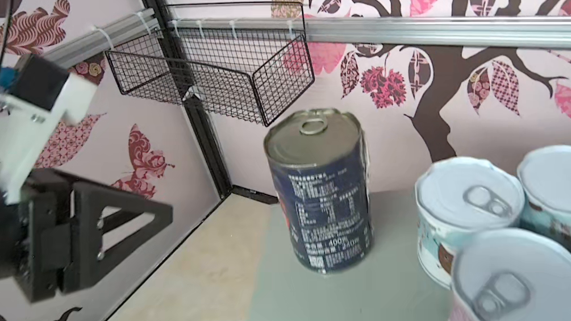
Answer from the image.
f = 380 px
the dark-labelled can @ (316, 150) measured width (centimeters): 6.6
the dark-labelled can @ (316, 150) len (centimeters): 12.3
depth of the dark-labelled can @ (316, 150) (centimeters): 27.4
